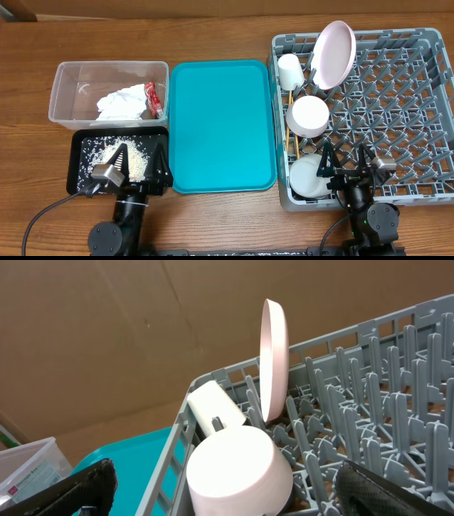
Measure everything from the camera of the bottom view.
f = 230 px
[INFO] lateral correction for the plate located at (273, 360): right
